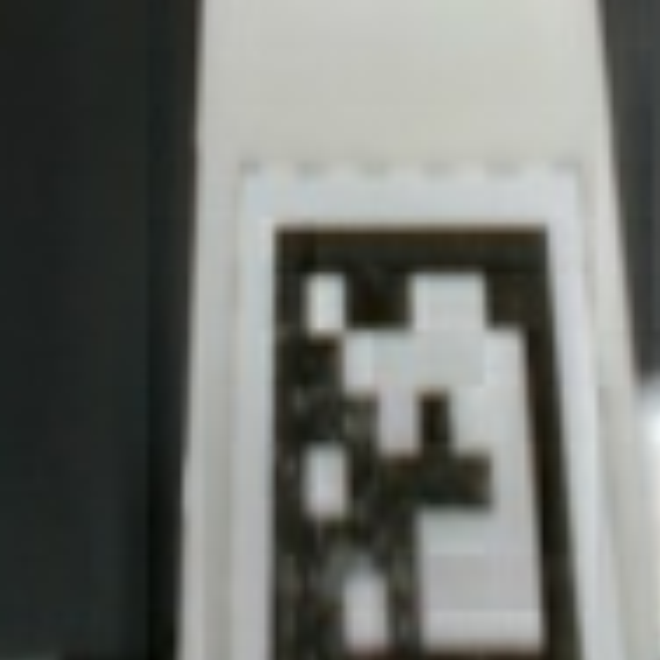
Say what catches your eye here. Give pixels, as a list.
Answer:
- leg (410, 221)

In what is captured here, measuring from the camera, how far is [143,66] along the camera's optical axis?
0.614 feet

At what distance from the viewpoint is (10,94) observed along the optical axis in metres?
0.18

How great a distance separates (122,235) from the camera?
0.19m

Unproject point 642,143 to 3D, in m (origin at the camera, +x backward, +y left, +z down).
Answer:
(-0.194, -0.055, -0.018)

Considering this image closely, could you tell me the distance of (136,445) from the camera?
0.18m

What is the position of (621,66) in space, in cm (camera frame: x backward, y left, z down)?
(-19.5, -5.1, -2.6)

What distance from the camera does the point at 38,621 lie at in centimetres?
18.2

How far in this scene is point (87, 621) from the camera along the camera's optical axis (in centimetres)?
18.3

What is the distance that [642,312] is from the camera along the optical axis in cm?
19.3

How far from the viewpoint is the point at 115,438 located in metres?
0.18
